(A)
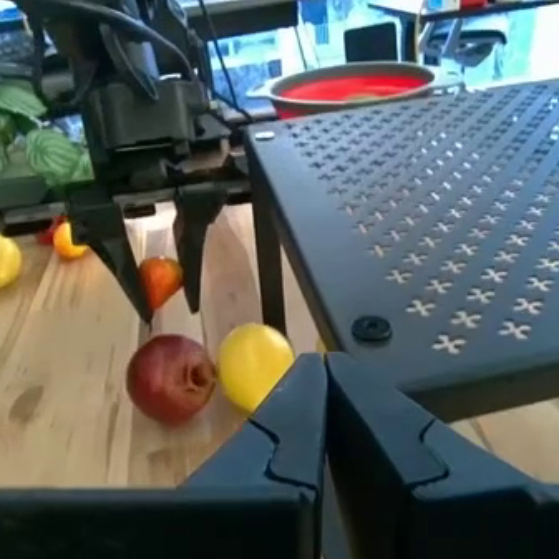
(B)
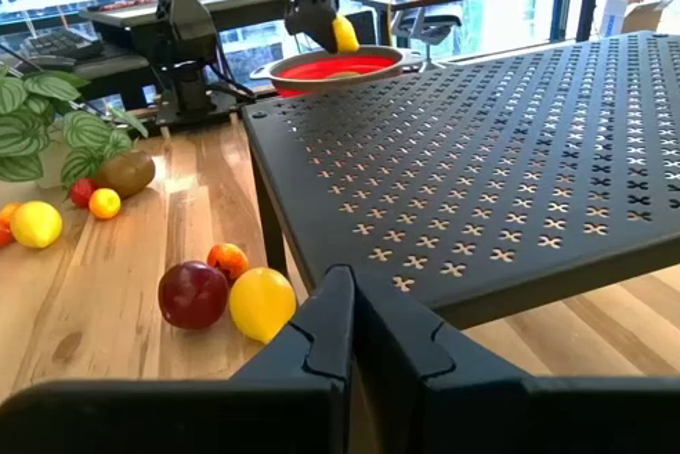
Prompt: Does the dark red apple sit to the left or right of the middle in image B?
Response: left

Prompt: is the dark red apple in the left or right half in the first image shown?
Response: left

